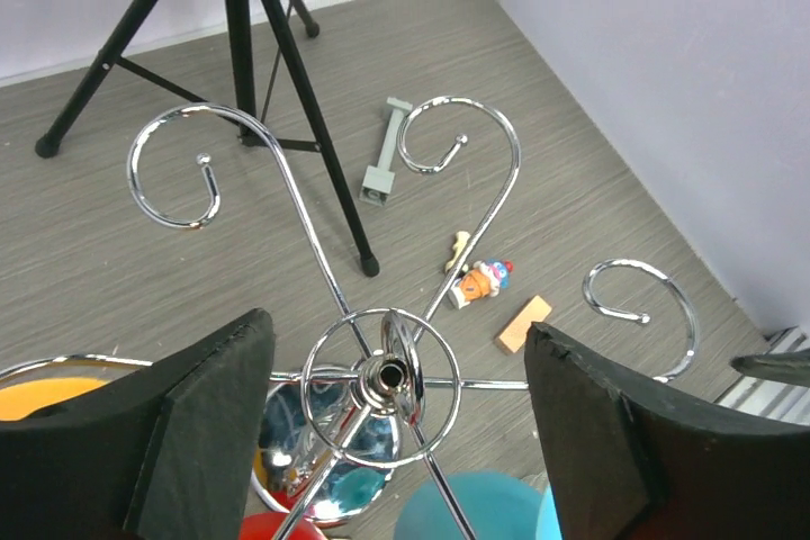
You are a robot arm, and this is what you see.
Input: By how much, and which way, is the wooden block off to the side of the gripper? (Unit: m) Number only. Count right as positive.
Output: 0.145
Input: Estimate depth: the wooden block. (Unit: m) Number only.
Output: 0.552
